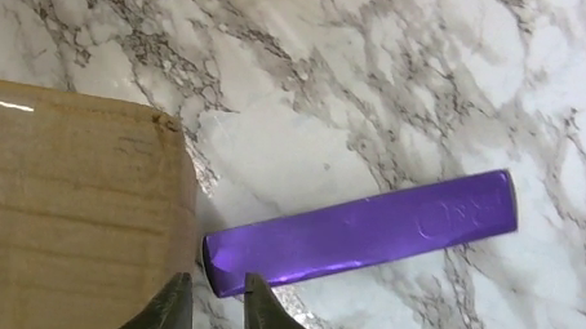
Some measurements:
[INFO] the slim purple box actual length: 188 mm
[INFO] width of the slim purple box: 39 mm
